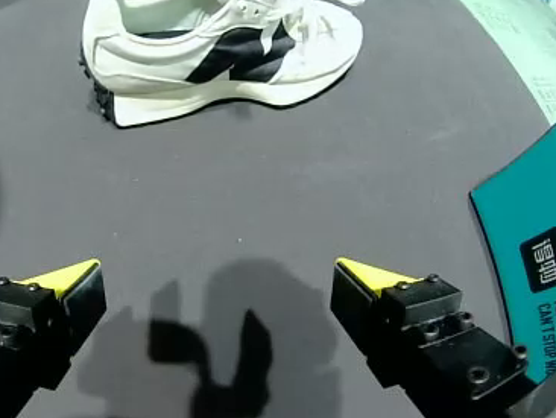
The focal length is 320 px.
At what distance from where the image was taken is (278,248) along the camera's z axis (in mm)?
259

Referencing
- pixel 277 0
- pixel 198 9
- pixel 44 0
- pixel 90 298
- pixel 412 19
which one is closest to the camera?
pixel 90 298

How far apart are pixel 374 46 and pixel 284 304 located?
1.120ft

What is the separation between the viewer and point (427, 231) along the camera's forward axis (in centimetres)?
29.7

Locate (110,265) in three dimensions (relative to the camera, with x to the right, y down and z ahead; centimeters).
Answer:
(-12.6, 4.8, 22.2)

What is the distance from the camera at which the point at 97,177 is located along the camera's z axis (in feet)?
0.79

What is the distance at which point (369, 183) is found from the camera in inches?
11.84

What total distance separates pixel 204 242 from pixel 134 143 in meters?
0.11

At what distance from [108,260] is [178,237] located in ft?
0.19

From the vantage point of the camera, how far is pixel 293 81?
0.930 ft

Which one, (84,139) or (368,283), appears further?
(84,139)

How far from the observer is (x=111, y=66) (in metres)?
0.20

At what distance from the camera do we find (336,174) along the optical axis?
0.29 metres

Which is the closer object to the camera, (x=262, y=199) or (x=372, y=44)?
(x=262, y=199)

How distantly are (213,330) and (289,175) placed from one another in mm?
145

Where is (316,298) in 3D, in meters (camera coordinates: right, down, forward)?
(0.033, 0.072, 0.252)

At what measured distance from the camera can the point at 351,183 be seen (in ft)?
0.97

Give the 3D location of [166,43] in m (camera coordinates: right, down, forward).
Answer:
(-0.080, -0.121, 0.204)

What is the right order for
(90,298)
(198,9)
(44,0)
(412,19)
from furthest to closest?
(412,19) > (44,0) > (198,9) > (90,298)

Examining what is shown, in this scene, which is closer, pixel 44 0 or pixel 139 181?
pixel 139 181

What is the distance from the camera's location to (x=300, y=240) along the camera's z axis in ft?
0.87

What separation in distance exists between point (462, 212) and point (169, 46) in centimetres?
33.1

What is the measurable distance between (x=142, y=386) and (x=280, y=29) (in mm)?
309
